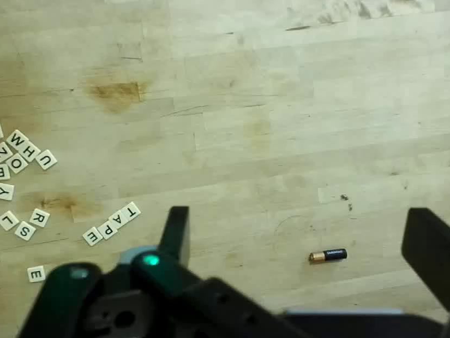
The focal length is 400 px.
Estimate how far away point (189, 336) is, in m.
0.095
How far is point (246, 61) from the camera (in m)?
0.507
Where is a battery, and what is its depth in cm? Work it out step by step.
Position in the image: (334, 254)
Endpoints: (308, 259), (346, 252)
Span in pixels = √((346 − 308)² + (259 − 252)²) = 39 px
Physical span ≈ 5.3 cm
Depth = focal length × physical span / span in pixels = 400 × 5.3 / 39 = 54.4 cm
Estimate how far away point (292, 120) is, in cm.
52.6
